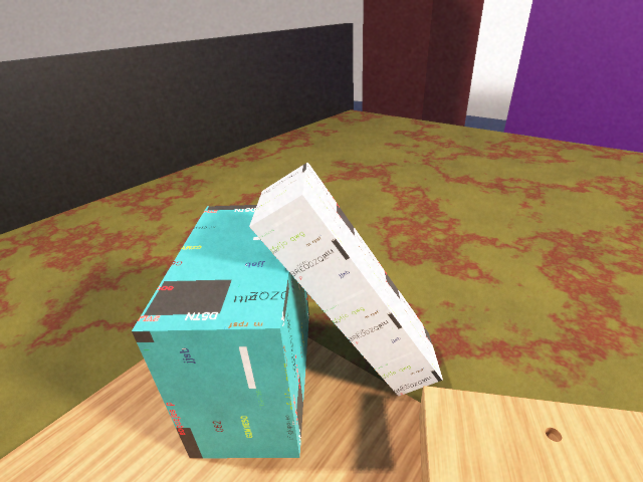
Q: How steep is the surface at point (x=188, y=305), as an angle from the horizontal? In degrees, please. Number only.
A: 0
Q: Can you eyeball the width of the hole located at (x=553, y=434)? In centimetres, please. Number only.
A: 0.8
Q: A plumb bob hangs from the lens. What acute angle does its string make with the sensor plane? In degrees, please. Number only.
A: 33
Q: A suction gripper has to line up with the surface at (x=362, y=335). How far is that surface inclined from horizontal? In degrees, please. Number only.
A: 90
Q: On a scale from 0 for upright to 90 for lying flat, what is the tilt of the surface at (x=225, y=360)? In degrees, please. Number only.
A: 0
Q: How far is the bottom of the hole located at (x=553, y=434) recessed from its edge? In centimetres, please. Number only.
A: 0.5
